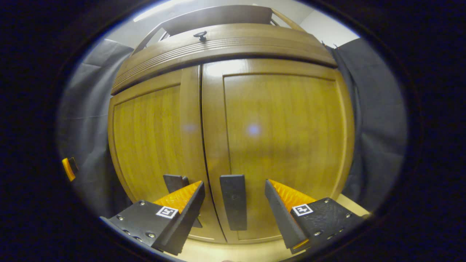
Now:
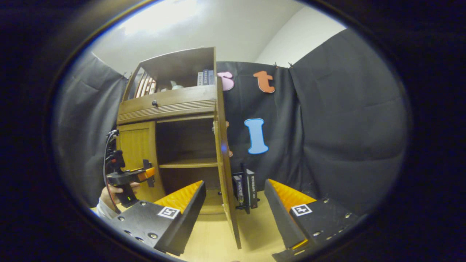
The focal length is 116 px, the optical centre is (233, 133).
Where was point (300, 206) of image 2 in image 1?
on the gripper
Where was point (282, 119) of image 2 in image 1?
hidden
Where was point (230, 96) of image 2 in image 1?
hidden
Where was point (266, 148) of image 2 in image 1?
hidden
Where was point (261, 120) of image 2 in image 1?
hidden
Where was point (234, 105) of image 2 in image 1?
hidden
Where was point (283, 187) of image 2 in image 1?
on the gripper
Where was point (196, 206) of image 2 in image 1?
on the gripper
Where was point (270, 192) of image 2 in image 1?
on the gripper
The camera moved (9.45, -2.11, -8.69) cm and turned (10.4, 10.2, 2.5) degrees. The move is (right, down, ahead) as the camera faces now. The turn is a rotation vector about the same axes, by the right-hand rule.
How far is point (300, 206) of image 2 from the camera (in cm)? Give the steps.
Same point in image 1: it moves with the camera, so can't triangulate
Depth by eye: about 6.3 cm
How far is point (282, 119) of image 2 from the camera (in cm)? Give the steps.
Same point in image 1: hidden, so can't triangulate
Depth by eye: about 70.1 cm
